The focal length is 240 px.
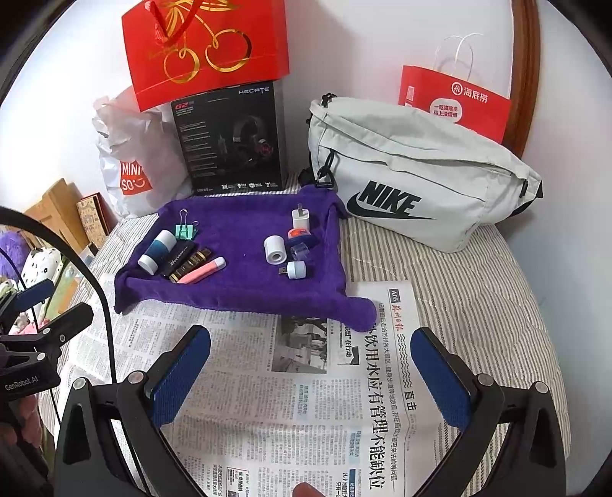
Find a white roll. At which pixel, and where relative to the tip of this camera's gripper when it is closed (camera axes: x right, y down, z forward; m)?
(274,249), offset (-0.051, -0.052, 0.189)

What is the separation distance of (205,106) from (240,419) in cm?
48.5

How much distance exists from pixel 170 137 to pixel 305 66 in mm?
314

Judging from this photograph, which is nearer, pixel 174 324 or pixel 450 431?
pixel 450 431

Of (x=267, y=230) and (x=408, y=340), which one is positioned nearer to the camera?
(x=408, y=340)

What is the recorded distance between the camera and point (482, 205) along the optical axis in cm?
26.2

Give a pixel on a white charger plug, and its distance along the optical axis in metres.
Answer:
(300,218), 0.362 metres

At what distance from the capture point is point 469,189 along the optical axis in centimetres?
26.6

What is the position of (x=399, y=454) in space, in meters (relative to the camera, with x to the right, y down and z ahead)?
(0.088, 0.193, 0.162)

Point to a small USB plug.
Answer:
[293,268]

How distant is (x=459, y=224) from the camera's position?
0.295 meters

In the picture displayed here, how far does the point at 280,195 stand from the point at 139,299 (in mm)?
296

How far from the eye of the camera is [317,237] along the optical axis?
368 millimetres

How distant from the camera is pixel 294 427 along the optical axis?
0.609 ft

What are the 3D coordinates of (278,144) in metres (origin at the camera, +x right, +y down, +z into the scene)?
(-0.062, -0.220, 0.402)

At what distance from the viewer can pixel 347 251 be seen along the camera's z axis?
355 millimetres

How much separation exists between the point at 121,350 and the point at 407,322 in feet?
1.286

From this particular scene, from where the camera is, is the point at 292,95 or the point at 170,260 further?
the point at 292,95

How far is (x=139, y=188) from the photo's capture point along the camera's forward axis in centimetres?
37.7

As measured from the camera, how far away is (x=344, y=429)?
18.2cm
